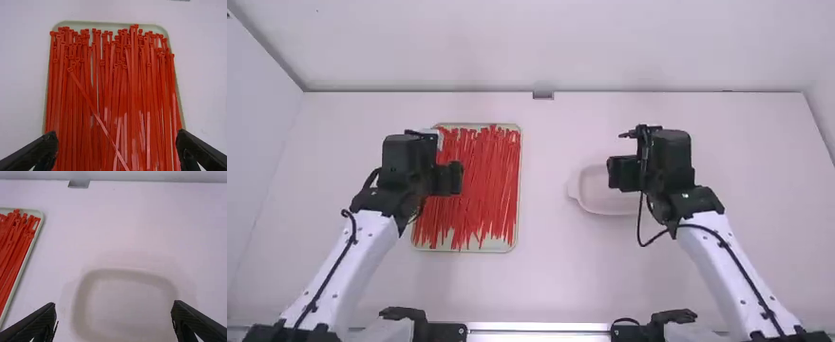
The axial distance from the jaws to the white dish at column 124, row 302 is 6 inches.
To grasp the white dish at column 124, row 302, the jaws have to slide right.
